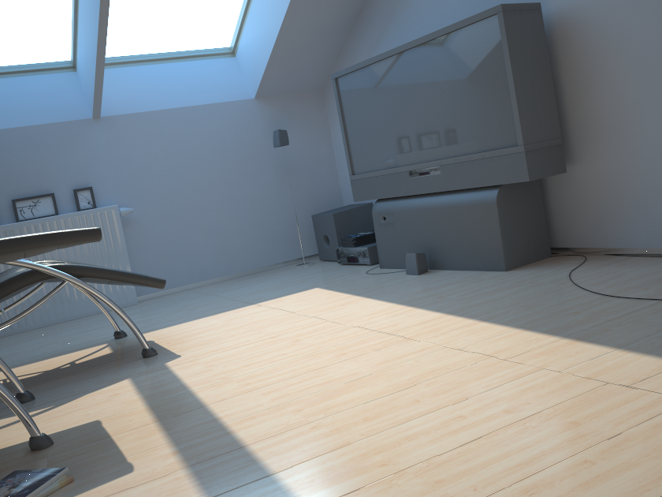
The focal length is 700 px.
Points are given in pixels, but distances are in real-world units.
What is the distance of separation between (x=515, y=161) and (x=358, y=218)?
2186 millimetres

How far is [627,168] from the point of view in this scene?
369cm

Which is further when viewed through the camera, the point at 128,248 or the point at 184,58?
the point at 184,58

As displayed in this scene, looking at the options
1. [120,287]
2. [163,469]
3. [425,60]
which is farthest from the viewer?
[120,287]

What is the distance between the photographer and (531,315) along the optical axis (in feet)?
9.53

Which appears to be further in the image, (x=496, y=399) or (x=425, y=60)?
(x=425, y=60)

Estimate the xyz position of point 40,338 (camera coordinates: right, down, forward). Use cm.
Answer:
(-195, 60, 469)

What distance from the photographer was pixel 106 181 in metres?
5.53

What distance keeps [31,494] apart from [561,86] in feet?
11.0

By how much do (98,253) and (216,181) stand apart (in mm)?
1167

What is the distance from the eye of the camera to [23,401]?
3.01 m

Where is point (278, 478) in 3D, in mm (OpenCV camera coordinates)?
(-132, 576, 1764)

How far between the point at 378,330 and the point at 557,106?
1829 millimetres

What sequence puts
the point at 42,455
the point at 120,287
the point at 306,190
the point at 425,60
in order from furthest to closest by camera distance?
the point at 306,190 > the point at 120,287 > the point at 425,60 > the point at 42,455

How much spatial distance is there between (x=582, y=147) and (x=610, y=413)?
246 cm

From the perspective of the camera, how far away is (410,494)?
1.55m

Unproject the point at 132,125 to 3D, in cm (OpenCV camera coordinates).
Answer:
(-160, -100, 561)

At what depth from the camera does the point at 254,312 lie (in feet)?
13.7

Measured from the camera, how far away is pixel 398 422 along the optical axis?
6.54 ft

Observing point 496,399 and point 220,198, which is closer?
point 496,399

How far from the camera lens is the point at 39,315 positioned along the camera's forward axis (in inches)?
205

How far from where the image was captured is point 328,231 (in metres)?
5.87

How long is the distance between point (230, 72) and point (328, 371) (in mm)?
4157
